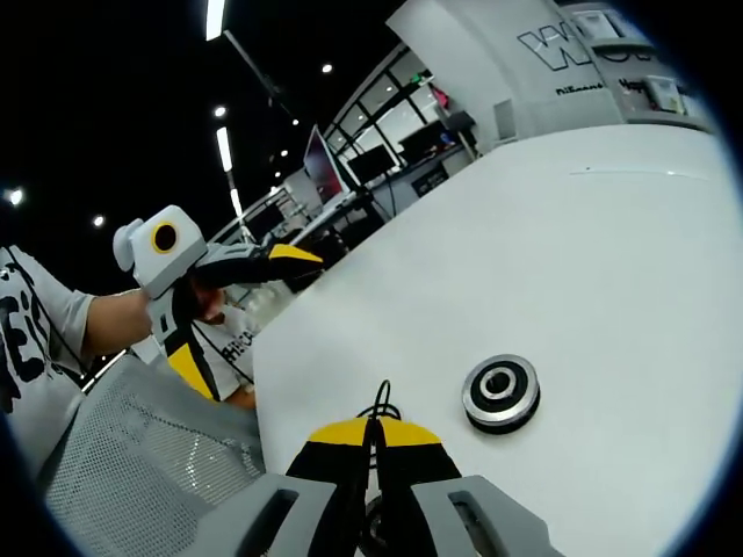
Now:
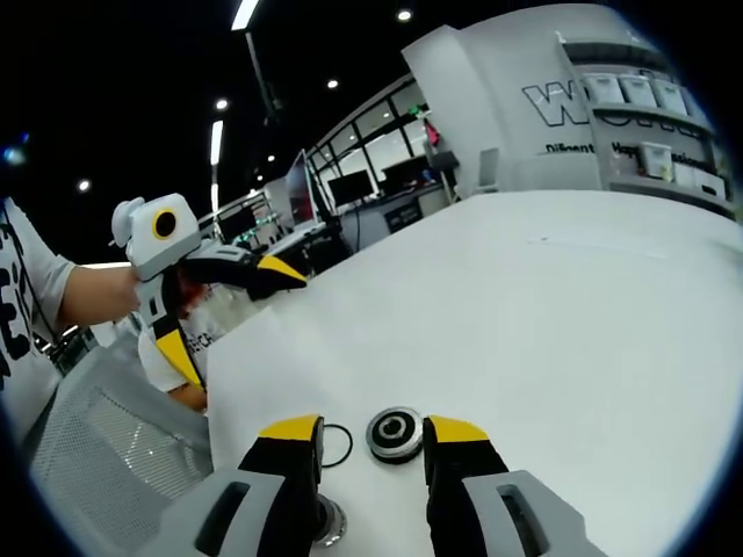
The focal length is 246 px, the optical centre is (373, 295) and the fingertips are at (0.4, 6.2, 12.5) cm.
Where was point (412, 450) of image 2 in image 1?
[527, 409]
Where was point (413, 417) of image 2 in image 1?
[524, 367]
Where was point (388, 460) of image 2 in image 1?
[494, 428]
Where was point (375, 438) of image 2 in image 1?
[475, 398]
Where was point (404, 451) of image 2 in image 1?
[518, 415]
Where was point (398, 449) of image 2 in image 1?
[509, 413]
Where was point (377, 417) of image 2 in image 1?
[476, 370]
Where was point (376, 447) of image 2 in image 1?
[478, 411]
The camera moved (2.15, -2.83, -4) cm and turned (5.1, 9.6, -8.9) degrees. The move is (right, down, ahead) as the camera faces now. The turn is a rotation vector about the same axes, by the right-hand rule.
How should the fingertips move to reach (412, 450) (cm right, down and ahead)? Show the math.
In image 1: (527, 409)
Lens distortion: too large to triangulate
Depth by eye ~ 13.5 cm
Right of the camera ~ 2.5 cm
Down from the camera ~ 10.0 cm
Offset = (right, down, depth) - fingertips = (2.5, 10.0, 13.5) - (0.4, 6.2, 12.5) = (2.1, 3.8, 1.0) cm
Between the fingers? no
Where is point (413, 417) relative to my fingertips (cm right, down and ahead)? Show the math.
In image 1: (524, 367)
Lens distortion: too large to triangulate
Depth by eye ~ 15.4 cm
Right of the camera ~ 2.8 cm
Down from the camera ~ 8.4 cm
Offset = (right, down, depth) - fingertips = (2.8, 8.4, 15.4) - (0.4, 6.2, 12.5) = (2.4, 2.2, 2.9) cm
Between the fingers? no
